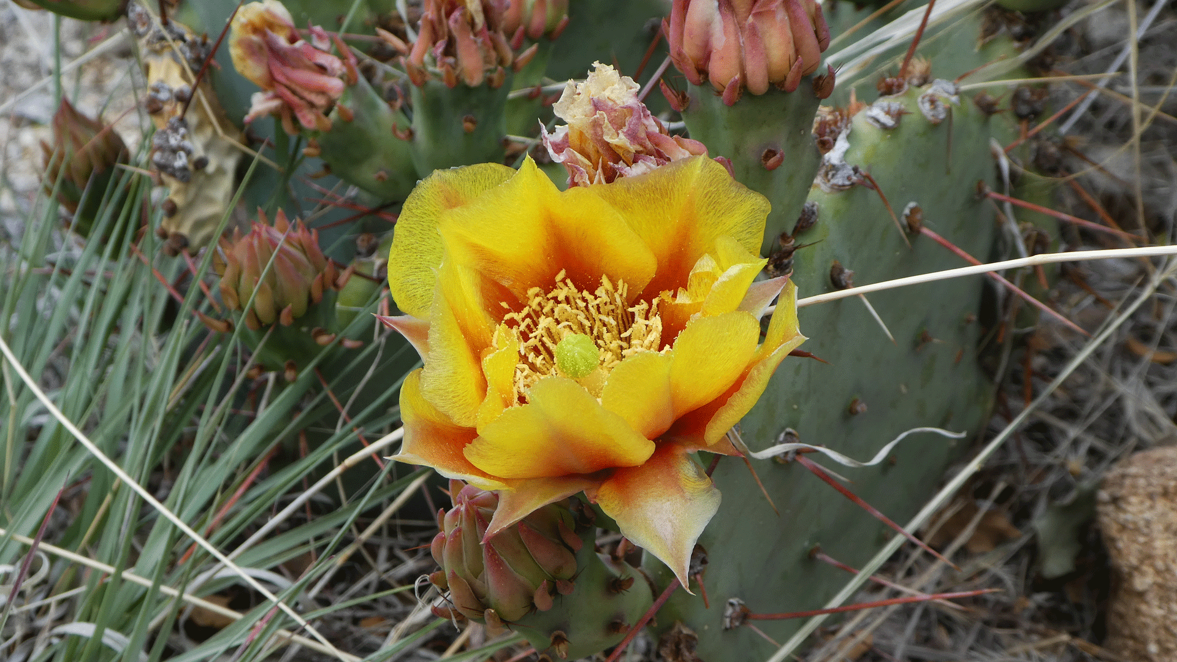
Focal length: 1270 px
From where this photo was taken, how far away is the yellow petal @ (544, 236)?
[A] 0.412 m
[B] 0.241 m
B
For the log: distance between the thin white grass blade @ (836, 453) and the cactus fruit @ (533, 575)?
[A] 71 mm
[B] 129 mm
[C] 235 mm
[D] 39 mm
A
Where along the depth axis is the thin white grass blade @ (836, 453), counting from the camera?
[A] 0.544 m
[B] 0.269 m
B
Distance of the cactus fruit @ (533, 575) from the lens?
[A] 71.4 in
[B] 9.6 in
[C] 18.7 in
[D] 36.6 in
B
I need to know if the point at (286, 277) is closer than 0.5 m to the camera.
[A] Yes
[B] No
A
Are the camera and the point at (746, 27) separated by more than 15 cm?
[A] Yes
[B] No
A
